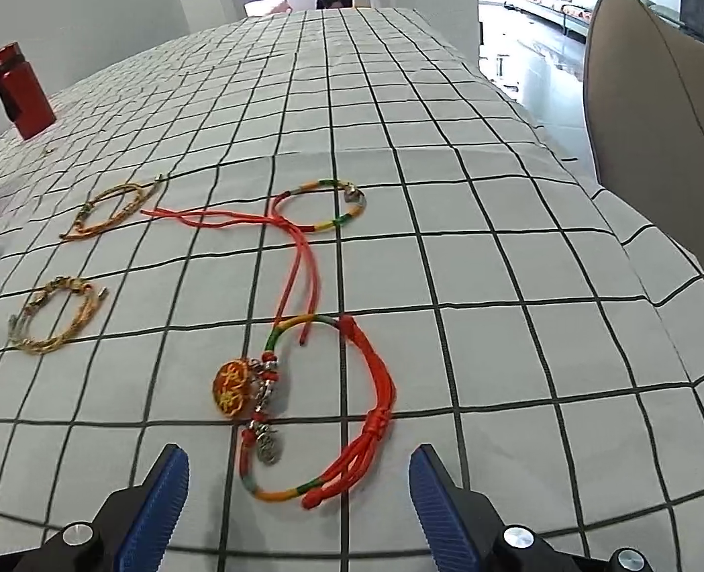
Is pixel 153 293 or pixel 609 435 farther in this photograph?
pixel 153 293

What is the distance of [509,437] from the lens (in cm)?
12.7

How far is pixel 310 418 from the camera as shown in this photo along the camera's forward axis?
0.14m

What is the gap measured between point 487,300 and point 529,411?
0.172 feet

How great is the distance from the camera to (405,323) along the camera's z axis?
6.46 inches

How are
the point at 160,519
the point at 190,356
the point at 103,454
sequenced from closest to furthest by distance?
the point at 160,519, the point at 103,454, the point at 190,356

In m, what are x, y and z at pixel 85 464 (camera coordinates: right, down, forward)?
(-0.105, 0.068, 0.126)

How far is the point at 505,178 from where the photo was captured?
0.23 metres

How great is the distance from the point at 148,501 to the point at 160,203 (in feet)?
0.72

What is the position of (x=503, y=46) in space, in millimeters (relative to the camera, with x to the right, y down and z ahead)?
(1684, -2641, 3725)

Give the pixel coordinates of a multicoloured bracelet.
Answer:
(324, 206)

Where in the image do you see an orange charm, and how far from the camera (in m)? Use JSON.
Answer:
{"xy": [232, 389], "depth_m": 0.135}

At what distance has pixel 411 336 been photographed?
0.16 m

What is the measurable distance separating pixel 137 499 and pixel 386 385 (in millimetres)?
91

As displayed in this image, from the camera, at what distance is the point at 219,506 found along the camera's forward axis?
0.12m

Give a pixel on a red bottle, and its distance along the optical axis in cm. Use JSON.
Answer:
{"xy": [22, 95], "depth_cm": 47.7}

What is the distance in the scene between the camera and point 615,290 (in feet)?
0.56

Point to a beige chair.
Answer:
(700,182)

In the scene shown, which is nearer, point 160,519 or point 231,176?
point 160,519

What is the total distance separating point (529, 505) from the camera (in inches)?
4.31

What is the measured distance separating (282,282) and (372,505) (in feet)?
0.35
